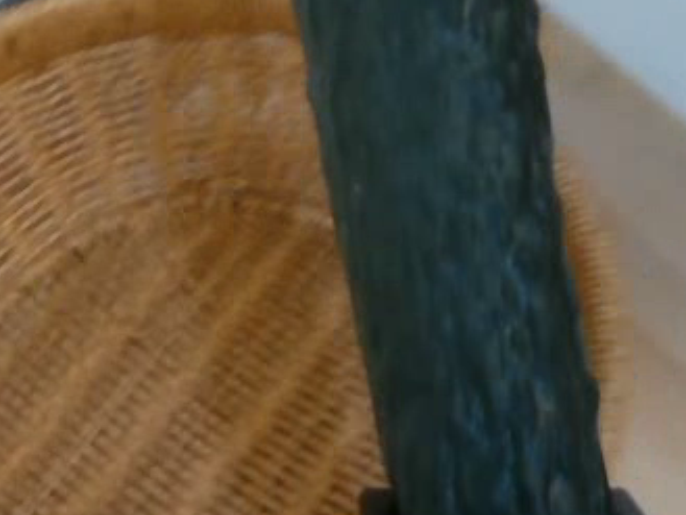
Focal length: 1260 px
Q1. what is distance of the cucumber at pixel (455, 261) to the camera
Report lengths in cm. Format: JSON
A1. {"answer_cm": 15.5}

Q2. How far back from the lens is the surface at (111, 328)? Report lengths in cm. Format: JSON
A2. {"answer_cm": 43.5}

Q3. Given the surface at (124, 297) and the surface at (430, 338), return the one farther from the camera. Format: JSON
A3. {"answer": "surface at (124, 297)"}

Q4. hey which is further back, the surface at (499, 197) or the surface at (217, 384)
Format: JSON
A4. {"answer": "surface at (217, 384)"}

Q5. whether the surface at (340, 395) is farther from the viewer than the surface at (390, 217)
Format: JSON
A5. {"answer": true}

